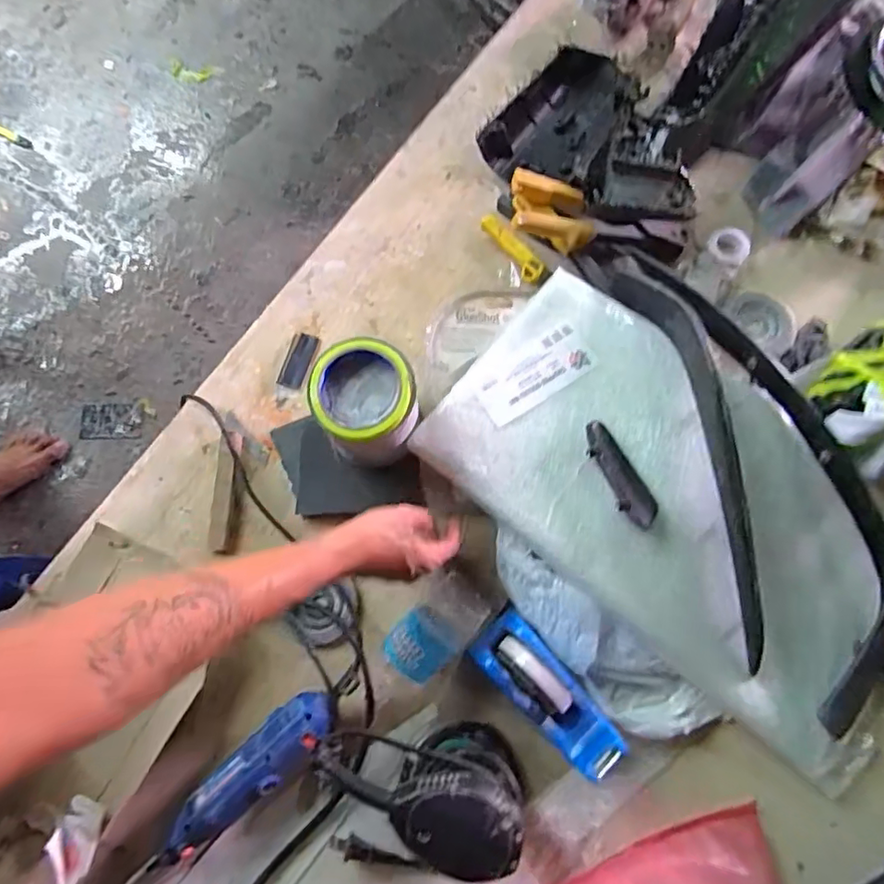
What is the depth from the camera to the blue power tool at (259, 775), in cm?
54.6
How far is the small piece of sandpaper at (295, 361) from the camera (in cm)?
68.2
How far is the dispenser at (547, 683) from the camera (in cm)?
55.2
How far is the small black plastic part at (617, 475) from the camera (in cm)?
57.1
